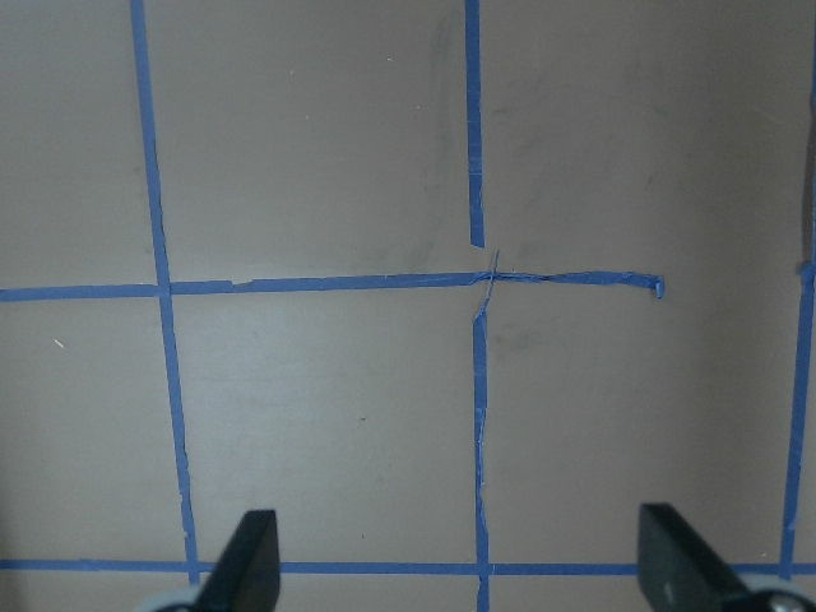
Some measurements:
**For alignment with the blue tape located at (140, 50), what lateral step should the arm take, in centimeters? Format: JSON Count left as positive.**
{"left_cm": 21.4}

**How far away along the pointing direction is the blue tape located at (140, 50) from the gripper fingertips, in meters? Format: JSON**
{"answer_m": 0.296}

